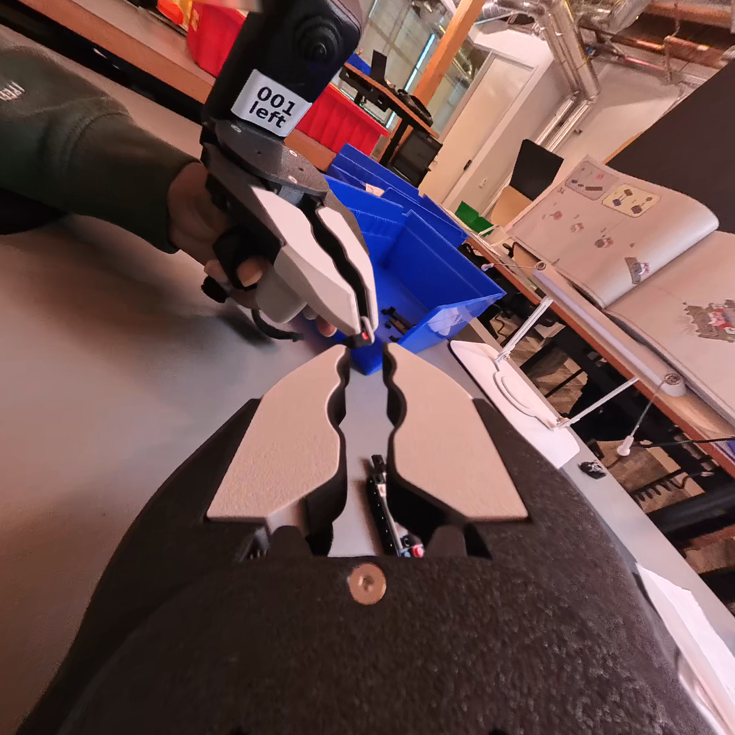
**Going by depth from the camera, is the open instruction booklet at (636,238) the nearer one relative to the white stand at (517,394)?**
Yes

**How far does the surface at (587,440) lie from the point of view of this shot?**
Somewhere near 198.1 centimeters.

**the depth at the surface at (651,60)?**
About 329.3 centimeters from the camera.

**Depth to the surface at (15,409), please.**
It's roughly 14.2 centimeters from the lens.

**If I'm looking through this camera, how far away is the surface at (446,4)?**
Roughly 417.3 centimeters from the viewpoint.

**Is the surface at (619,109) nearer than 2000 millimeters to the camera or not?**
No

